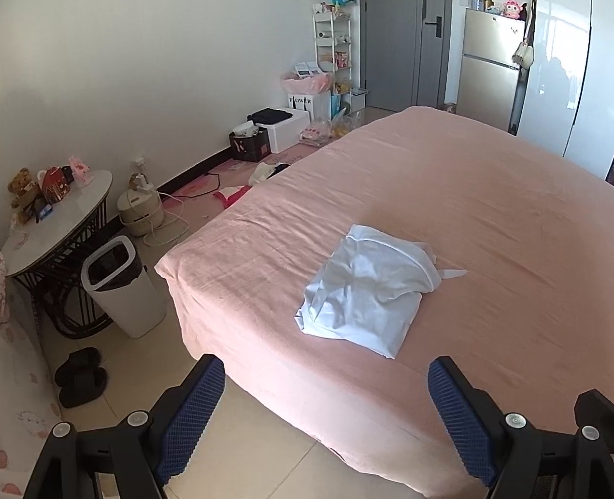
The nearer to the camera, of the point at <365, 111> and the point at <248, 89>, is the point at <248, 89>.
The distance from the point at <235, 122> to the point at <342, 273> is 1.81 meters.
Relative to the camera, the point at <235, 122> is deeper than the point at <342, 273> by 1.45 meters.
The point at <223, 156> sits 1.92 meters from the camera.
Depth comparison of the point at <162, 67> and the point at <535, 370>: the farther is the point at <162, 67>.
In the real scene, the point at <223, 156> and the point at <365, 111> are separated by 1.66 meters, point to point.
